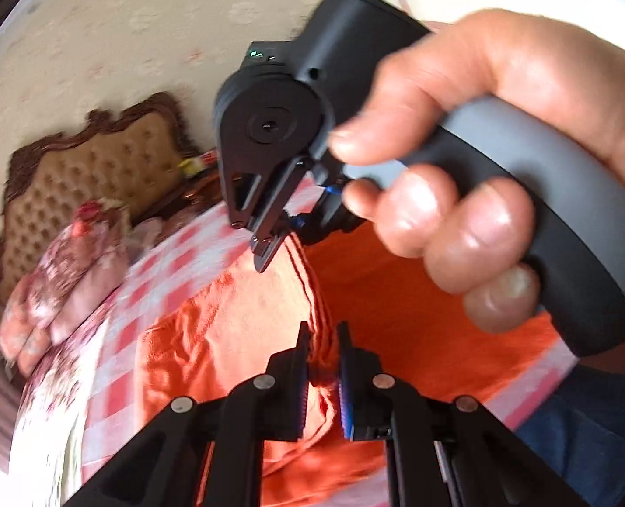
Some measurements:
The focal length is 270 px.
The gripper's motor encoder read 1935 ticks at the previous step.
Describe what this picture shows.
A hand holds a black and grey gripper tool that is pinching a piece of cloth on a checked bed cover, with black gripper jaws in the foreground and a tufted headboard and pillows behind.
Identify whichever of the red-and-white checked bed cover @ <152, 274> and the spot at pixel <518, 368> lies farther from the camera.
red-and-white checked bed cover @ <152, 274>
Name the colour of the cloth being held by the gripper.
The cloth is orange.
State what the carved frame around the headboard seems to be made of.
It seems to be made of dark wood.
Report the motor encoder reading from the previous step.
1935 ticks
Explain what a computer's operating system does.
An operating system manages the computer's hardware and lets other programs run on it.
